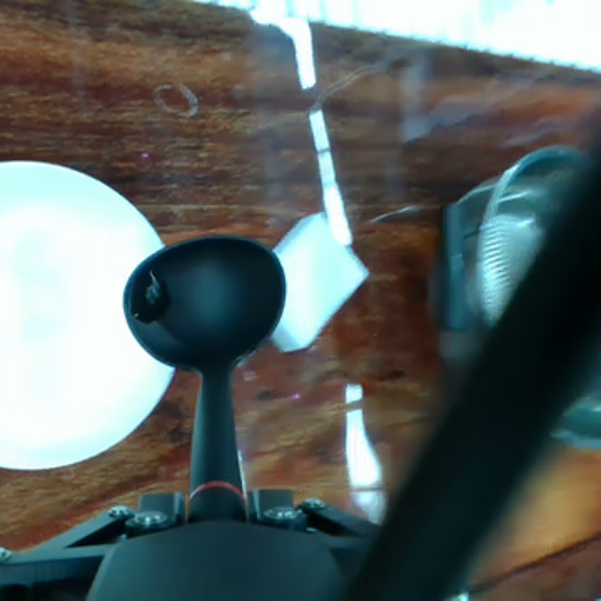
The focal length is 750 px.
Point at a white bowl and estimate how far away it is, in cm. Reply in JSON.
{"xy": [24, 378], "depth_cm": 51.3}
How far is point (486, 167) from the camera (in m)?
0.809
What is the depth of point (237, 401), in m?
0.609
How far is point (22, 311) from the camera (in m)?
0.519
